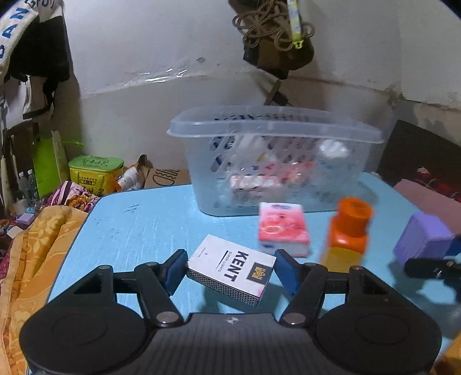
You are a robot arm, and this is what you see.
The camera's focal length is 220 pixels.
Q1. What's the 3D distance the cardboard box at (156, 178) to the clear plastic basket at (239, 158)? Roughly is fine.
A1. 84 cm.

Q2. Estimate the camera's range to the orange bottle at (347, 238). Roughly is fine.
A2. 15 cm.

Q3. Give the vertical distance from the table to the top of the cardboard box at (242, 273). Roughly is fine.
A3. 7 cm.

